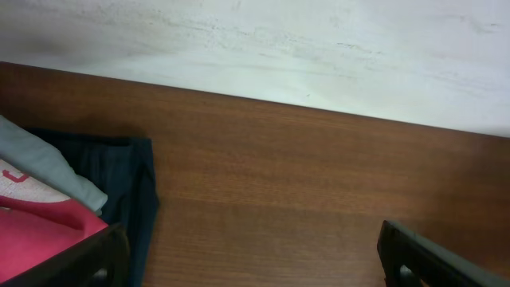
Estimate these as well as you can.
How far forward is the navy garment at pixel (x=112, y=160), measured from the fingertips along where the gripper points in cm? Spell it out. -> Seventeen centimetres.
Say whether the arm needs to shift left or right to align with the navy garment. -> Left.
